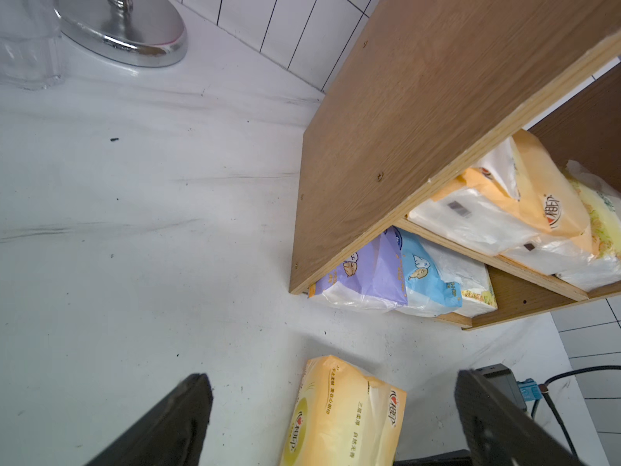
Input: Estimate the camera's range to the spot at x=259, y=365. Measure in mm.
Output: 253 millimetres.
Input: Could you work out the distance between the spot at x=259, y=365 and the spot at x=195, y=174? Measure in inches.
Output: 8.2 inches.
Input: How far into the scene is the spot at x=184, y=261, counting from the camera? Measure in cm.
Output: 26.1 centimetres.
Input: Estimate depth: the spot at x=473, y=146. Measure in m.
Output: 0.132 metres.
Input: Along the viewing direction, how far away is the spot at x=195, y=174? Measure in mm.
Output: 306 millimetres.
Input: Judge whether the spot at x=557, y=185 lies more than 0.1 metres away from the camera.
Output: Yes.
